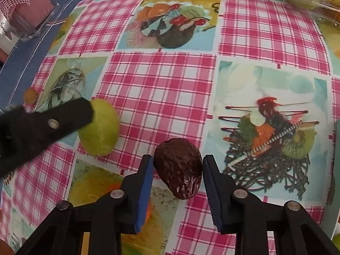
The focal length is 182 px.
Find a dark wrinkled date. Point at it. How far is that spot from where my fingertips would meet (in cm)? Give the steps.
Where the fingertips would meet: pixel (177, 163), depth ≈ 12.9 cm
Dark wrinkled date: pixel (179, 167), depth ≈ 10.8 cm
Ahead = object depth - fingertip depth = 10.8 - 12.9 = -2.1 cm
Right of the fingertips ≈ 0.1 cm
Down from the fingertips ≈ -0.4 cm
Straight-line distance = √(ahead² + right² + down²) = √((-2.1)² + 0.1² + (-0.4)²) = 2.1 cm
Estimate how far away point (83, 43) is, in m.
0.23
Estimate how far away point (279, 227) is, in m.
0.06
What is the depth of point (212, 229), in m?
0.12
